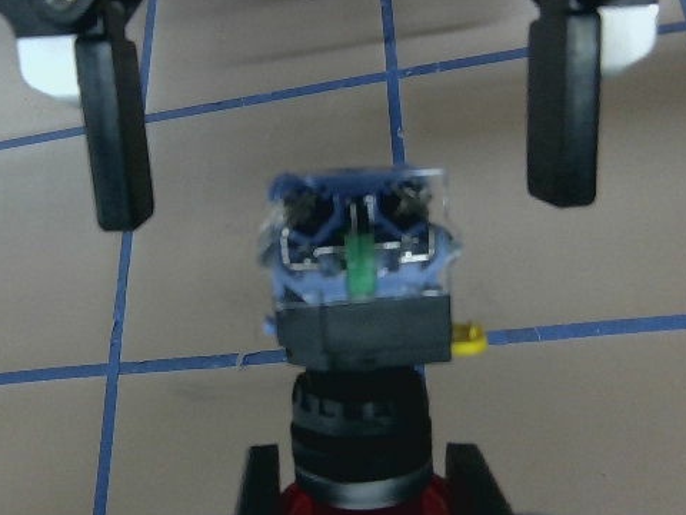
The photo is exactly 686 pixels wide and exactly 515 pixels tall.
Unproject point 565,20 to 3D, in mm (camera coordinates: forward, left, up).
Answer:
(126, -42, 45)

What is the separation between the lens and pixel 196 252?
54.7 cm

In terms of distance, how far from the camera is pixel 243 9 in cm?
63.8

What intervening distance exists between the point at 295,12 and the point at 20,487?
47.4 cm

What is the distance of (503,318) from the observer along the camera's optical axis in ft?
1.562

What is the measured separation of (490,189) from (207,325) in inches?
9.65

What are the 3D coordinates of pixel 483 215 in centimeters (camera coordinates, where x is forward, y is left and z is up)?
(50.8, -10.7, 3.2)

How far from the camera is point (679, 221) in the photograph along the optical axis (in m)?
0.478

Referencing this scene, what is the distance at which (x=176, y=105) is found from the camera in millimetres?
611

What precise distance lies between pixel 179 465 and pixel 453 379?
0.209 metres

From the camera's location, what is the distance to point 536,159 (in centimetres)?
14.5

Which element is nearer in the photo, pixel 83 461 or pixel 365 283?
pixel 365 283

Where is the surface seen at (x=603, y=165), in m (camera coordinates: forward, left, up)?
(0.505, -0.196, 0.070)

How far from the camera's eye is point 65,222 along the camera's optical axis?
0.586 metres

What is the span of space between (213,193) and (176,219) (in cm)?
3.9

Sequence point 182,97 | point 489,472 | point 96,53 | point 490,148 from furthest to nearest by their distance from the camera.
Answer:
point 182,97 → point 490,148 → point 489,472 → point 96,53

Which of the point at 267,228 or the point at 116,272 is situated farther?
the point at 116,272

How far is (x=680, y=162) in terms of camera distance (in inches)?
19.44

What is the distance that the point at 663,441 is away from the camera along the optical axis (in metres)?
0.427

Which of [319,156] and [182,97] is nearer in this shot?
[319,156]

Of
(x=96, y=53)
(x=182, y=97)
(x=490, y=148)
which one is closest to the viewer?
(x=96, y=53)

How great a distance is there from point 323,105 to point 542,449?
0.328 meters

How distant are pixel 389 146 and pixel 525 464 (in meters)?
0.264
